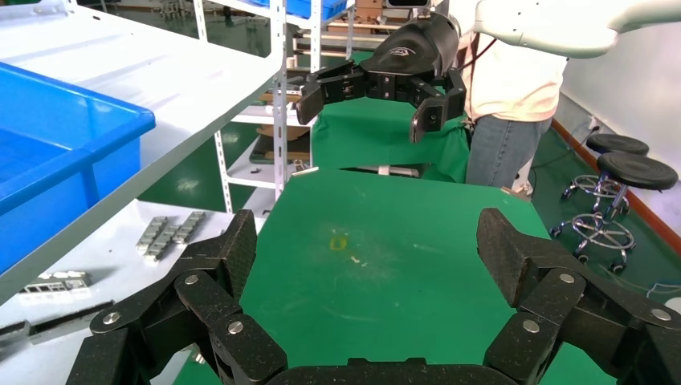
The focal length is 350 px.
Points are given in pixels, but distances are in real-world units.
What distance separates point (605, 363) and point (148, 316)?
0.431ft

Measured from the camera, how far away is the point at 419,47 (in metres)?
0.348

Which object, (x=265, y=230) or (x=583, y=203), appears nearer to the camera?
(x=265, y=230)

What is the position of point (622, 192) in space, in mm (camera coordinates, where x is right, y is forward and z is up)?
(1495, 1838, 25)

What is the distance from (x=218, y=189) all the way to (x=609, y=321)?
2.217m

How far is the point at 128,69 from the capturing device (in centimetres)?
55.3

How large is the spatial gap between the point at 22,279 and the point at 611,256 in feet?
8.020

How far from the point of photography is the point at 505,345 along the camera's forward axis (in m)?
0.081

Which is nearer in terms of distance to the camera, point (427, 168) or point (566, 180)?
point (427, 168)

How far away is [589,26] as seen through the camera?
504 millimetres

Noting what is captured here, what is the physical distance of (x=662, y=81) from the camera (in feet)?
7.315

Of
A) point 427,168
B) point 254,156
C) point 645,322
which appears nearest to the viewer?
point 645,322

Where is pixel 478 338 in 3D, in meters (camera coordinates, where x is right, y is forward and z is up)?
(0.209, 0.531, -0.217)

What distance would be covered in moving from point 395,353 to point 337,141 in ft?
3.286

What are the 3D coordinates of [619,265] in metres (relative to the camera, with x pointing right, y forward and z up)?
(1.486, 1.849, -0.370)

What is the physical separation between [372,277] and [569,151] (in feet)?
10.215

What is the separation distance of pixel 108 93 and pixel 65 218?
294mm

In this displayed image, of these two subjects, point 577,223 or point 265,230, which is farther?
point 577,223

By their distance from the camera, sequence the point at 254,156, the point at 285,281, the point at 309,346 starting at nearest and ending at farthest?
1. the point at 309,346
2. the point at 285,281
3. the point at 254,156

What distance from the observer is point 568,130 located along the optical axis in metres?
3.104

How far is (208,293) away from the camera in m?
0.101

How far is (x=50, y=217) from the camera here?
253 mm

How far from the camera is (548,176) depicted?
2.611 meters
